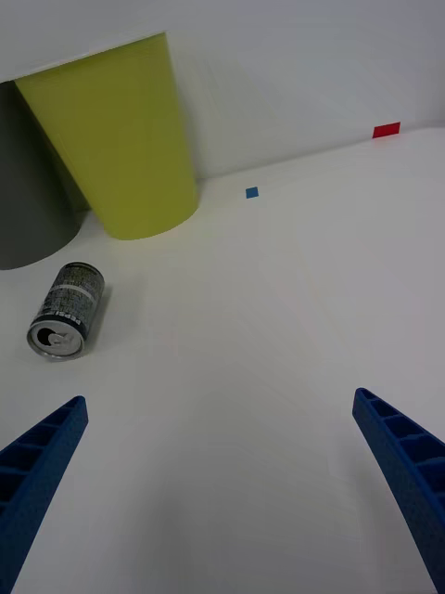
Question: Can you tell how far the point at (x=221, y=448) is from the camera?
[A] 25 cm
[B] 82 cm
[C] 37 cm
[D] 55 cm
Answer: [A]

Question: The point at (x=330, y=463) to the point at (x=341, y=339), how far?
[A] 11 cm
[B] 21 cm
Answer: [A]

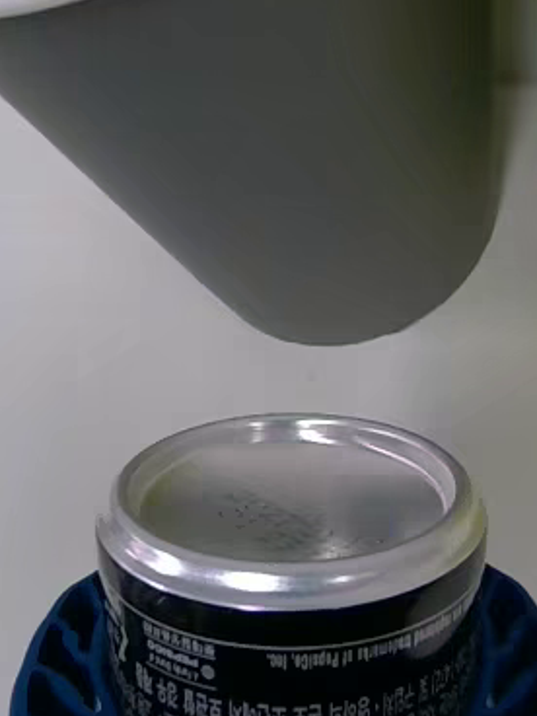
Question: Can you tell how far the point at (x=438, y=388) is from the camera?
[A] 34 cm
[B] 21 cm
Answer: [A]

Question: The point at (x=499, y=261) to the point at (x=0, y=520), how far?
[A] 7 cm
[B] 14 cm
[C] 4 cm
[D] 27 cm
Answer: [D]

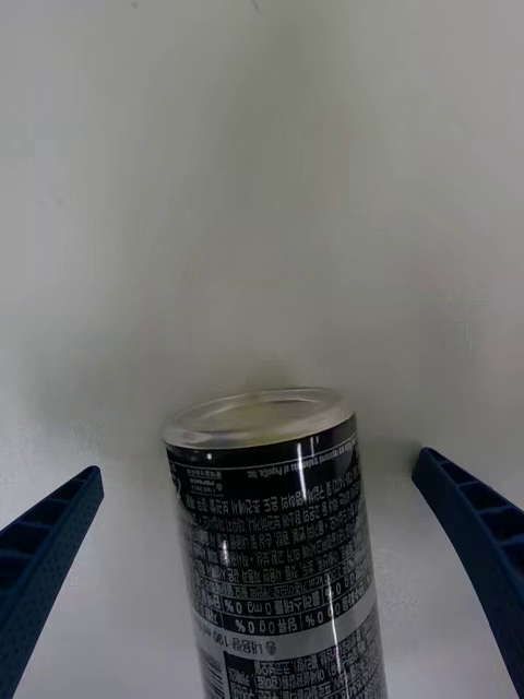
Question: Can you tell how far the point at (x=243, y=76) is from the camera?
[A] 6 cm
[B] 62 cm
[C] 13 cm
[D] 29 cm
Answer: [C]

Question: The point at (x=87, y=661) to the point at (x=490, y=483), how far?
[A] 16 cm
[B] 5 cm
[C] 9 cm
Answer: [A]

